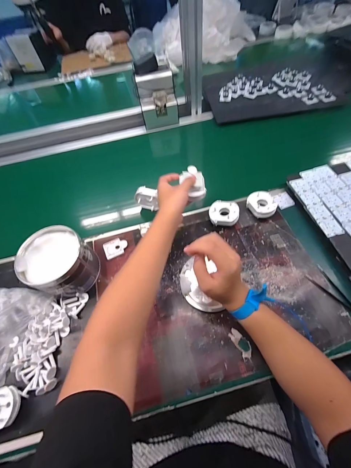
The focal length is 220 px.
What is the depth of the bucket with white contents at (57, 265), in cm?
46.2
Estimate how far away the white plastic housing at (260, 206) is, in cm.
54.5
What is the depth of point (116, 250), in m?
0.528
